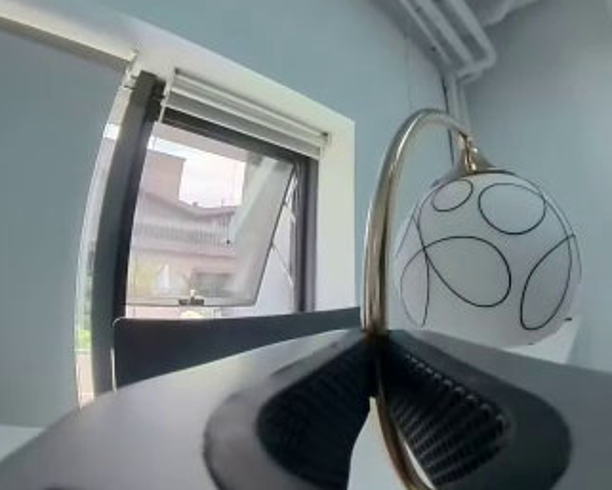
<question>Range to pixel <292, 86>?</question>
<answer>0.94 m</answer>
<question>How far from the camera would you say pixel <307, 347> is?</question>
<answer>0.10 m</answer>
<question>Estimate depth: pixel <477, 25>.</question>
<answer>1.34 m</answer>
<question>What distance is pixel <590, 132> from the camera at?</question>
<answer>1.22 m</answer>
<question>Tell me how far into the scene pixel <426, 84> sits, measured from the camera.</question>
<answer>1.63 m</answer>
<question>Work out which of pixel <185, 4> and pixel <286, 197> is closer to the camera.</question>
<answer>pixel <185, 4></answer>
